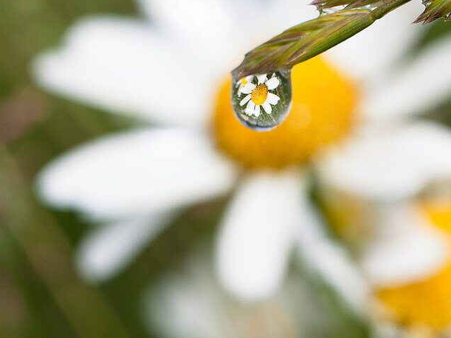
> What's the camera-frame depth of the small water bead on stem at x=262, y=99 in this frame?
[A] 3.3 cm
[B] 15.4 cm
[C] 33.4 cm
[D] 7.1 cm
D
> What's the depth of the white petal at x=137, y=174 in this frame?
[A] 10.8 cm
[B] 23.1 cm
A
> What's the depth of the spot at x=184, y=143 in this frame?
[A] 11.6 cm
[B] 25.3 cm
A
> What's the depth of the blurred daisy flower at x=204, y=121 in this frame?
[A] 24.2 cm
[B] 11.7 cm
B
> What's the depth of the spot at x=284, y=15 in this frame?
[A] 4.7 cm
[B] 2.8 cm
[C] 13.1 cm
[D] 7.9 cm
C
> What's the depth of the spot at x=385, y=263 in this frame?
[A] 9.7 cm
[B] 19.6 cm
A
